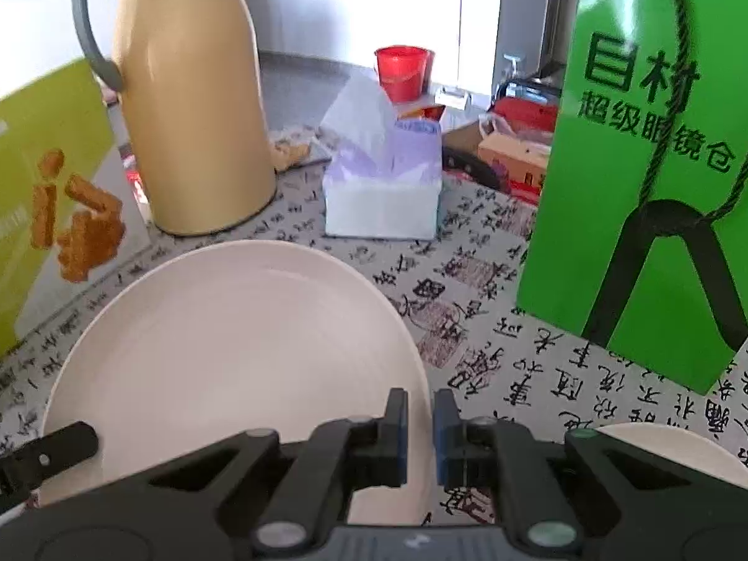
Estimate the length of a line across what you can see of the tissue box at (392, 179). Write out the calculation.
Actual size: about 10.2 cm
Edges: (323, 179), (441, 179)
Size in pixels = 441 - 323 = 118 px
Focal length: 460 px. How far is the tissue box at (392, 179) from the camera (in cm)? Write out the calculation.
Distance from the camera = focal length * actual size / size in pixels = 460 * 10.2 / 118 = 39.8 cm
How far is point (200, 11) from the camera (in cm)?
30.0
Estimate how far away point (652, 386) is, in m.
0.31
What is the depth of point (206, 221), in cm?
41.4
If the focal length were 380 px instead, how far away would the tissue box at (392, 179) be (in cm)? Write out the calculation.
Distance from the camera = focal length * actual size / size in pixels = 380 * 10.2 / 118 = 32.8 cm
